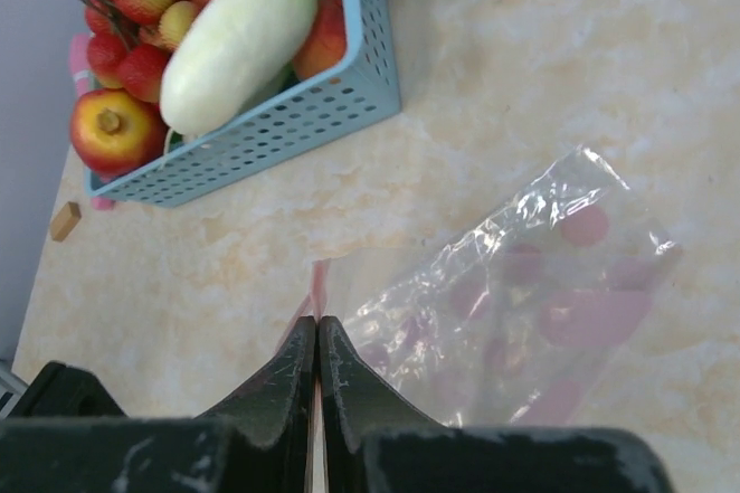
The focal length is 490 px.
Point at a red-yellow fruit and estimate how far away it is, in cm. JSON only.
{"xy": [116, 126], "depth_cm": 36.1}
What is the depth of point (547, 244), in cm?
28.6
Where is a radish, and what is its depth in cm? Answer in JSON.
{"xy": [247, 32], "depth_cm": 29.5}
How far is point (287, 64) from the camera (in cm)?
34.6
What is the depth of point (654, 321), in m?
0.251
